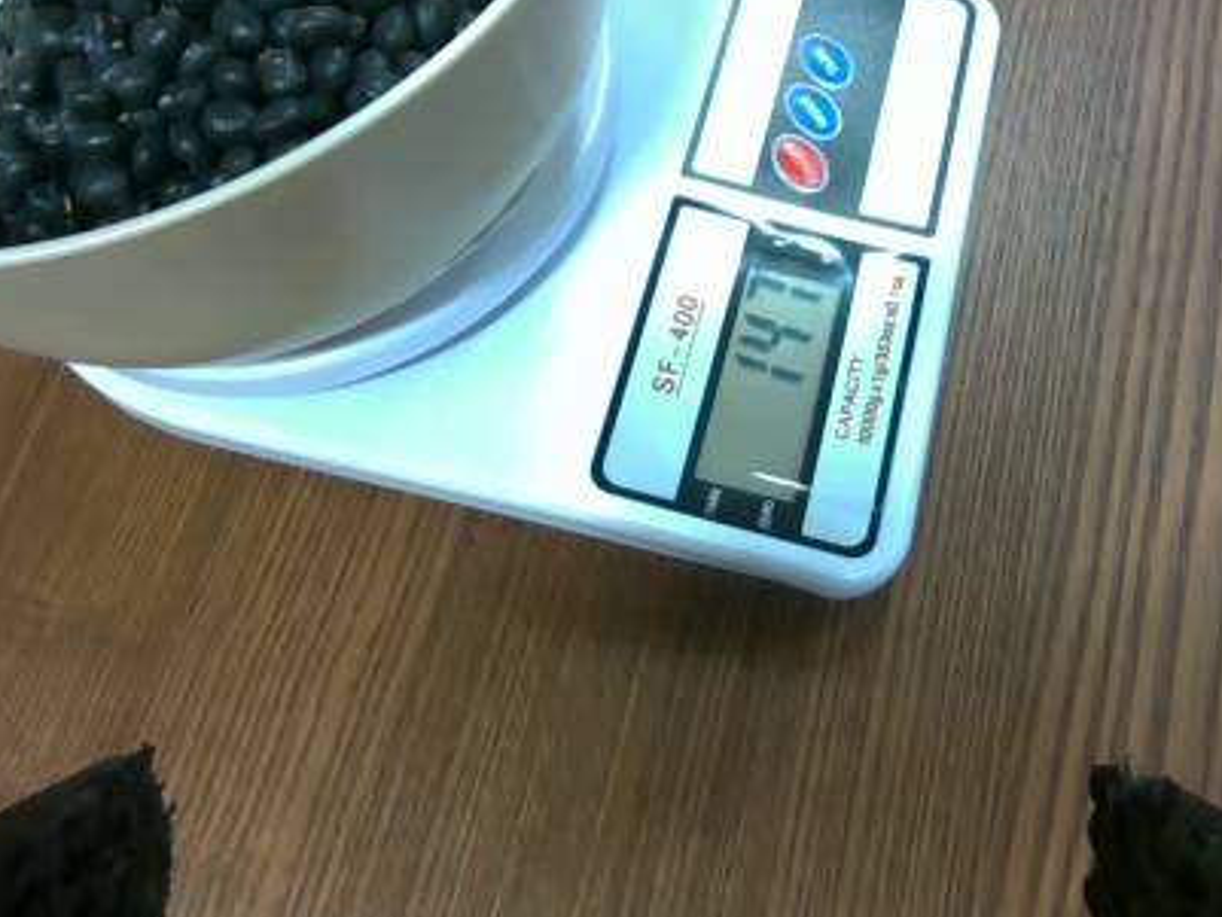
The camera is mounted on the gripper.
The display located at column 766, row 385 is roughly 20 mm across.
